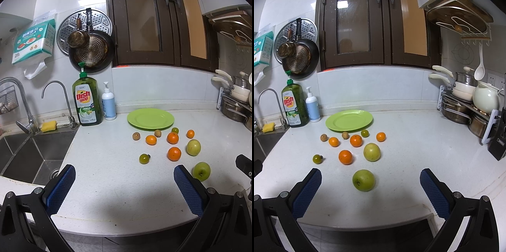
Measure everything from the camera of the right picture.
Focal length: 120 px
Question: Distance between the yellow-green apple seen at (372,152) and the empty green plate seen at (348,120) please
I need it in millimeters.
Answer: I'd say 287 millimeters.

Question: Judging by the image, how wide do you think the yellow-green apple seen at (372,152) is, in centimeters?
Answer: Close to 4.8 centimeters.

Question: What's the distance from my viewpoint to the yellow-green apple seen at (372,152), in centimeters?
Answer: The depth is 32.0 centimeters.

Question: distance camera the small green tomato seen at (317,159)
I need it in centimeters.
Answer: 32.1 centimeters, roughly.

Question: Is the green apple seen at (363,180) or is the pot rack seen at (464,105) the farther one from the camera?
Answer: The pot rack, it's more distant.

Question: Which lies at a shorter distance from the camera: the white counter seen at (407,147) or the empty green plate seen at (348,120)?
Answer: That would be the white counter.

